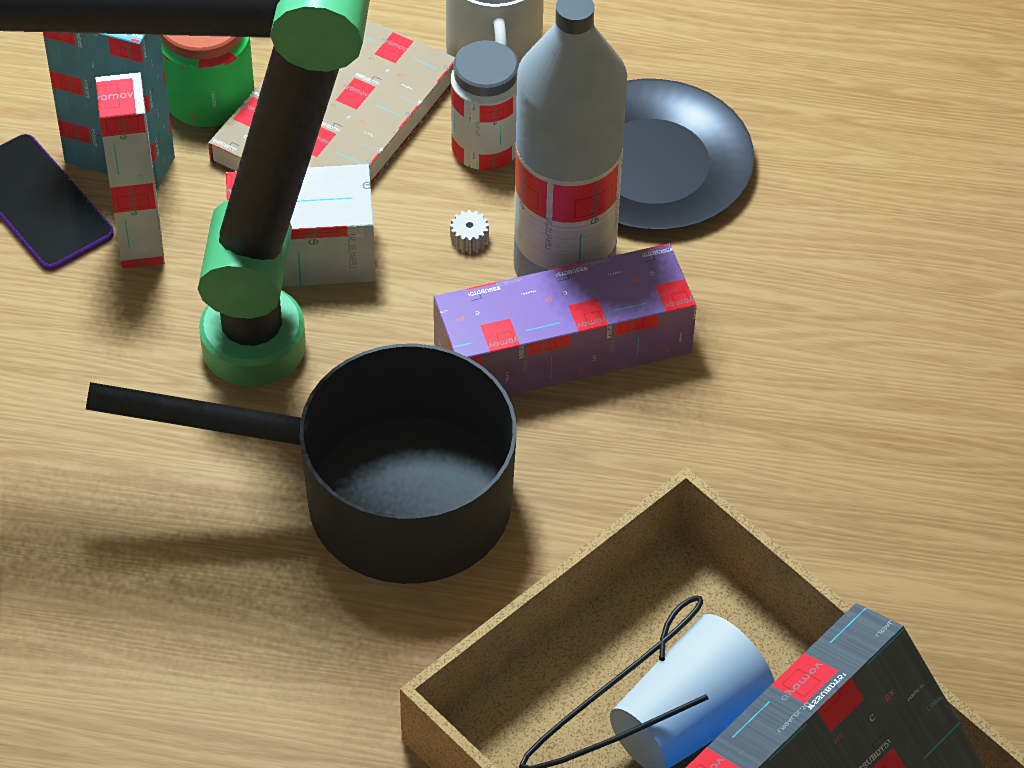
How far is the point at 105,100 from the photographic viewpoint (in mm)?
2314

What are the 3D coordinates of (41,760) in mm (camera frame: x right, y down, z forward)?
(-356, 285, 2165)

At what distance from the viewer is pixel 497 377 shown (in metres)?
2.354

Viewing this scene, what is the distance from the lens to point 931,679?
6.580 ft

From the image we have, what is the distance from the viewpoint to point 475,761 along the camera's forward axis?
2084 mm

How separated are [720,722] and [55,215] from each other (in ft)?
2.512

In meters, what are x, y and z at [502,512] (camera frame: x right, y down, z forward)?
(-0.008, 0.102, 2.266)

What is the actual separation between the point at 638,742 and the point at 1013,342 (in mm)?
533

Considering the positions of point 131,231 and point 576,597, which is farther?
point 131,231

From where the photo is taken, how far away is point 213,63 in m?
2.488

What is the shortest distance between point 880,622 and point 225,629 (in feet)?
1.770

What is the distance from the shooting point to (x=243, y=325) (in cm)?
234.2

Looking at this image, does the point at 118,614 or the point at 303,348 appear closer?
the point at 118,614

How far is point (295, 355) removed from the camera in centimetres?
237.7

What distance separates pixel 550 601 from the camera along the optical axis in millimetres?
2199

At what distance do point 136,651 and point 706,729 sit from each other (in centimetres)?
45.1

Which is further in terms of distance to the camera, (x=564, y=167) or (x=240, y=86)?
(x=240, y=86)
